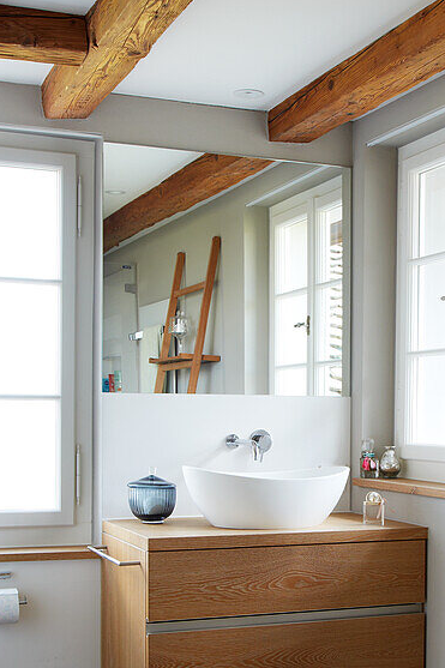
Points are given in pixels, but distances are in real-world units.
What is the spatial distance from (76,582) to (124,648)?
393mm

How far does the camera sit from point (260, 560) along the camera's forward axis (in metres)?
3.11

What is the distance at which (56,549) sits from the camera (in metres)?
3.55

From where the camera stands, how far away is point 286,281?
3.89 m

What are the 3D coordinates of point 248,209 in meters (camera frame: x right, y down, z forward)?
(0.10, -0.45, 3.87)

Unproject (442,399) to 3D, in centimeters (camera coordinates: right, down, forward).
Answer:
(74, 22, 353)

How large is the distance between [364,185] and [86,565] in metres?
1.68

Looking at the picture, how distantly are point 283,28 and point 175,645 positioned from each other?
5.91 feet

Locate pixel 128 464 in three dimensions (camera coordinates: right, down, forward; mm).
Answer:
(-328, 459, 3700)

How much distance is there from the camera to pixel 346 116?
359cm

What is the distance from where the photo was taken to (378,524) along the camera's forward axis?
343cm

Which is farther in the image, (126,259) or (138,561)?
(126,259)

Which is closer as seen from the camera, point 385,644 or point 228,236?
point 385,644

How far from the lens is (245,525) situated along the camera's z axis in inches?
126

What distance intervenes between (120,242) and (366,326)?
92cm

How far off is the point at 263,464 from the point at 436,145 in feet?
4.17

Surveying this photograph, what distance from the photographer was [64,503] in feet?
11.8

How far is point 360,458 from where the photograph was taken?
3.81m

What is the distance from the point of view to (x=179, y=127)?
3841mm

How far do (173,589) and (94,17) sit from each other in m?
1.61
